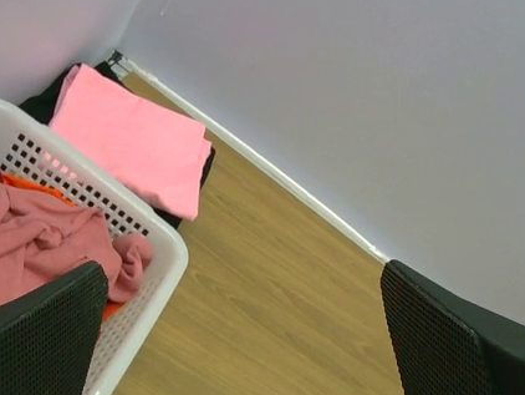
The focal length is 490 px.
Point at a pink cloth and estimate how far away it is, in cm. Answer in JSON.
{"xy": [148, 145], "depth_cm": 66.1}
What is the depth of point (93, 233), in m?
0.488
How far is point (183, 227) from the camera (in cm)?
68.3
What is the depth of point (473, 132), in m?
0.806
